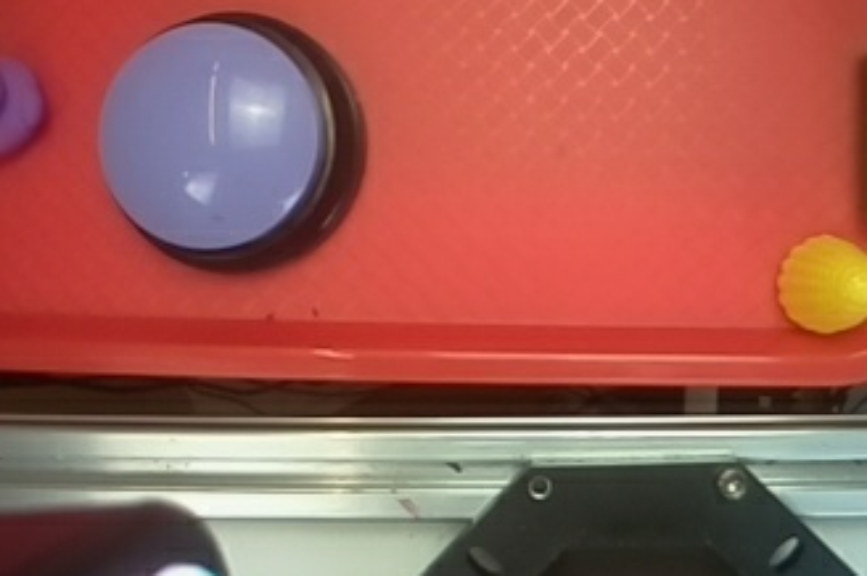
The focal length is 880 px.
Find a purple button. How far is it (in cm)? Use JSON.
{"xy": [218, 136], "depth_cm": 26.7}
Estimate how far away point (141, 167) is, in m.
0.266
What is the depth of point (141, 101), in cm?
26.6
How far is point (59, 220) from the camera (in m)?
0.296
